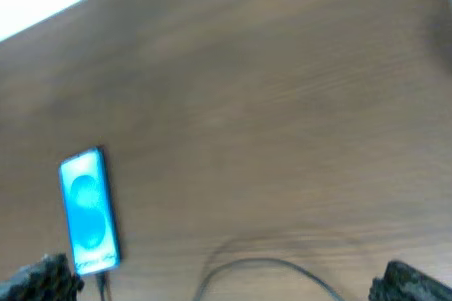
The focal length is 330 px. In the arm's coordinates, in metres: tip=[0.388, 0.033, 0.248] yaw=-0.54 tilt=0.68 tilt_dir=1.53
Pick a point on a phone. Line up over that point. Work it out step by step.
Phone: pixel (82, 169)
Where the gripper would land: (320, 225)
Offset right in the image ≈ -0.314 m
Offset up in the image ≈ 0.067 m
Image right, in the arm's axes = (cos(yaw), sin(yaw)) = (cos(-0.54), sin(-0.54)) = (0.858, -0.514)
Image up, in the arm's axes = (-sin(yaw), cos(yaw)) = (0.514, 0.858)
Move = offset right × image right + offset up × image up = -0.314 × (0.858, -0.514) + 0.067 × (0.514, 0.858) = (-0.235, 0.219) m
New position = tip + move = (0.388, 0.033) + (-0.235, 0.219) = (0.153, 0.252) m
Distance to move = √((-0.235)² + 0.219²) = 0.321 m
Lined up before the move (within 0.02 m)? 0.321 ≥ 0.02, so no
